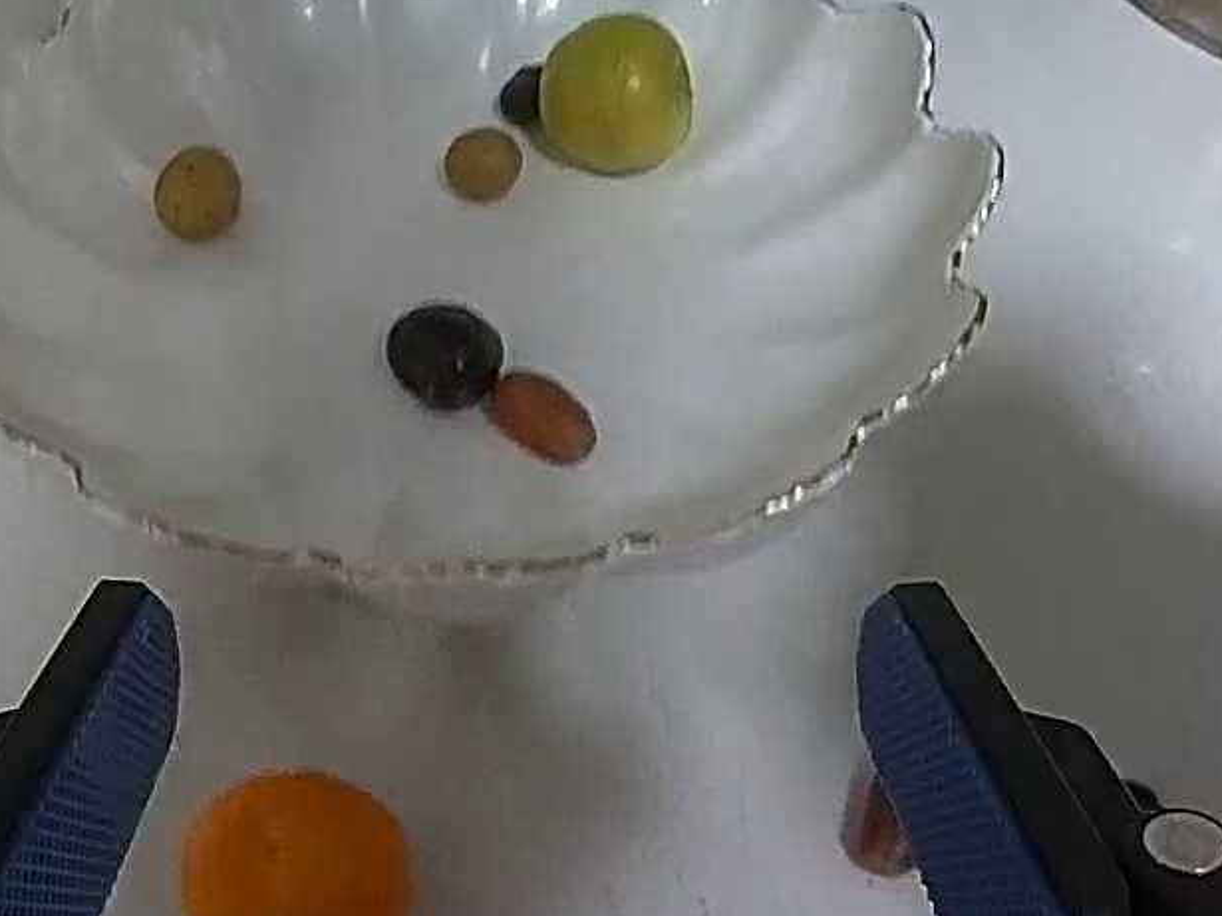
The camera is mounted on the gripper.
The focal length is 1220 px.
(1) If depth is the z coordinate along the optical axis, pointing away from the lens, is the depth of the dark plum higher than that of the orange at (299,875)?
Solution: Yes.
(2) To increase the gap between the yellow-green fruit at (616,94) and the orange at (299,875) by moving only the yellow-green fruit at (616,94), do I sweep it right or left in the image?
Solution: Right.
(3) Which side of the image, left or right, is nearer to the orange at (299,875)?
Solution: Left.
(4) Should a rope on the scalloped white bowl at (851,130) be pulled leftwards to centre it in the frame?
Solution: Yes.
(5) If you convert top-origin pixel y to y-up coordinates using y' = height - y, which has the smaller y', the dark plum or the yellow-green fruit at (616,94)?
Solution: The dark plum.
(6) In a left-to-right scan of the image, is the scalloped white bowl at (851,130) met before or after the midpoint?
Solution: After.
